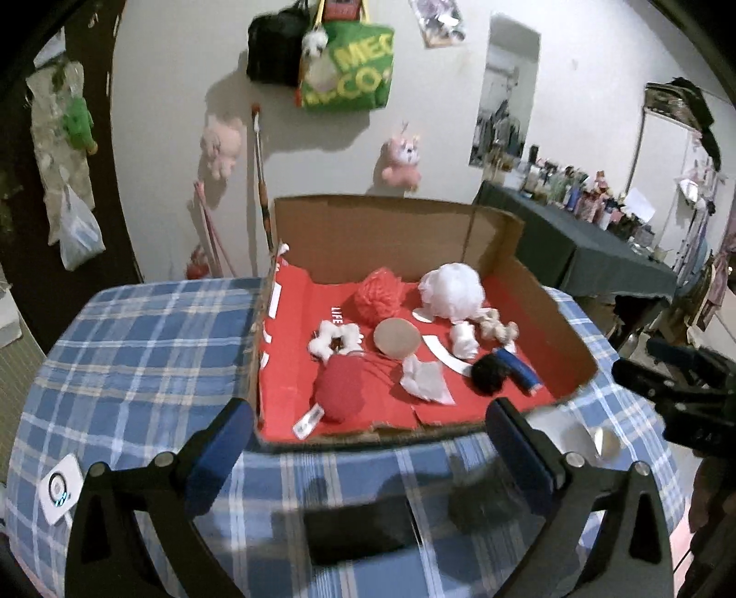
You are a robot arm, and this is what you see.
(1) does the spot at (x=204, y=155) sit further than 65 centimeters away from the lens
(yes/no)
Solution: Yes
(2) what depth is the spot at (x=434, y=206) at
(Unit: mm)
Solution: 366 millimeters
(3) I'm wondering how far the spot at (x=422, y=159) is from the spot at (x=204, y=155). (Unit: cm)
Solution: 97.7 centimeters
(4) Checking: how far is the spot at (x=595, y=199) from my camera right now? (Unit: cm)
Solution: 92.0 centimeters
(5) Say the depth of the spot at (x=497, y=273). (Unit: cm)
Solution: 44.0 centimeters
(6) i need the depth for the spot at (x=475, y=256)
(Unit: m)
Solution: 0.426 meters
